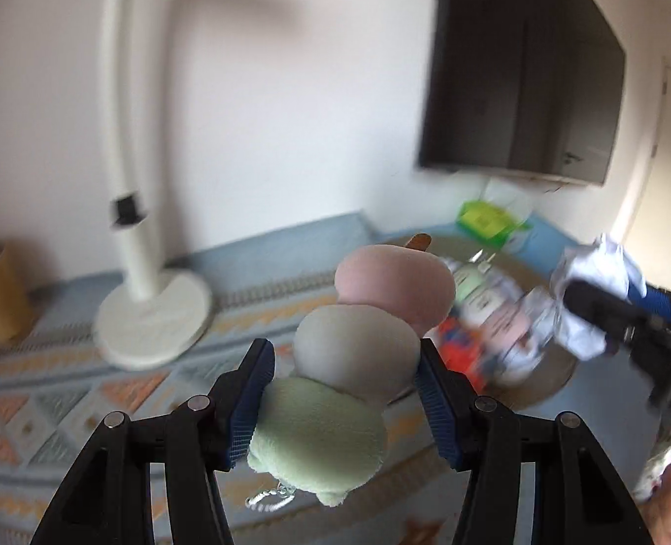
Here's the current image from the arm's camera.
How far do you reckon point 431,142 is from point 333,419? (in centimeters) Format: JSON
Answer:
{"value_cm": 37.4}
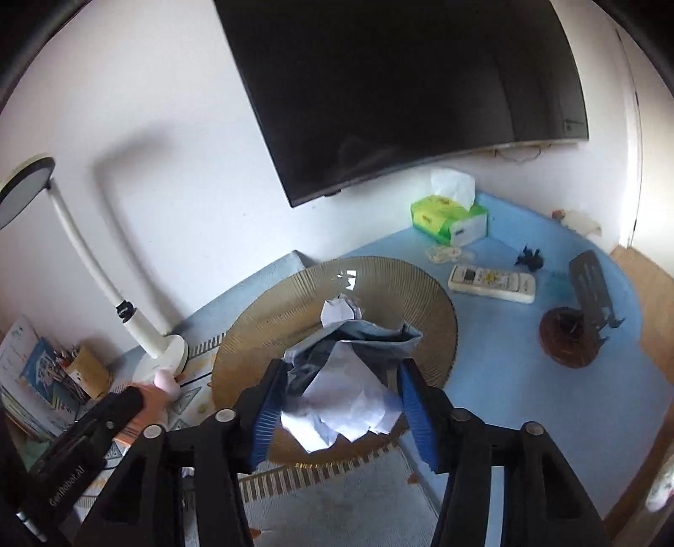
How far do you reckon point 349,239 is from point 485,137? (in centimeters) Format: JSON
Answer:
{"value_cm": 34.1}
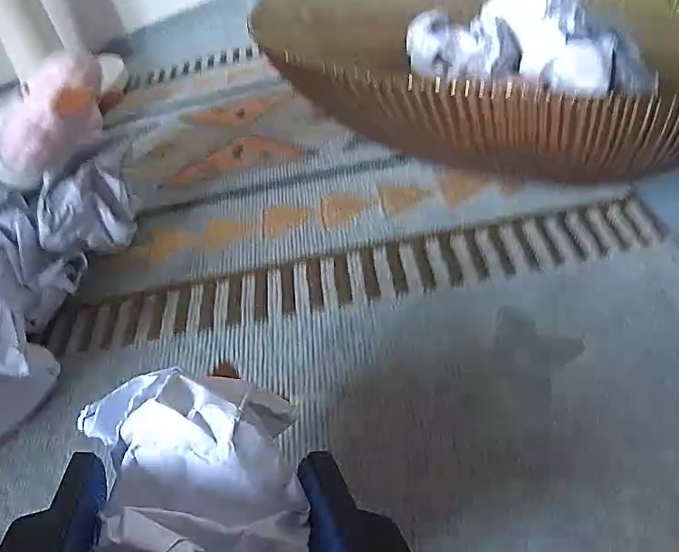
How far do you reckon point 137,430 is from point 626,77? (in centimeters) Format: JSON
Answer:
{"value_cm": 26.8}
